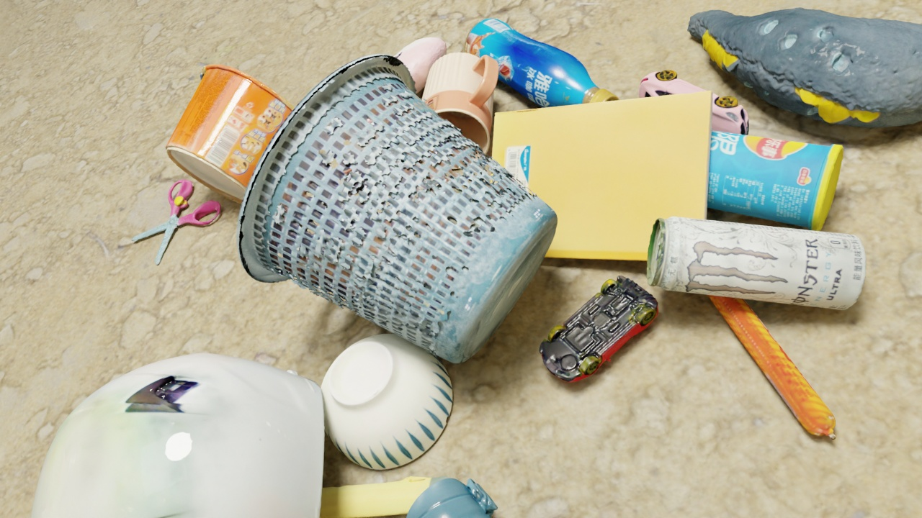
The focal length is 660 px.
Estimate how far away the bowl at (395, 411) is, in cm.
56.3
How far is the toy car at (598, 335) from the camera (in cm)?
54.8
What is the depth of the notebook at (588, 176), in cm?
60.0
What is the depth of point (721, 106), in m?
0.625
